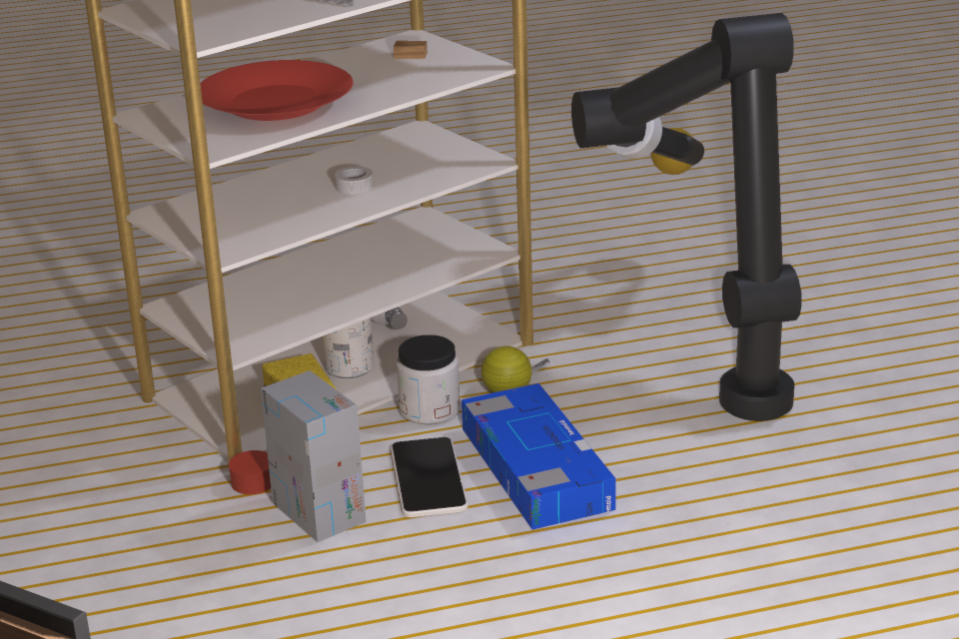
The point at (490, 227) sits 9 feet from the camera.
The segment joining the cylinder at (250, 472) and the box at (538, 456) has a length of 1 foot.
The point at (490, 227) and the ball at (505, 369) sit about 2 feet from each other.
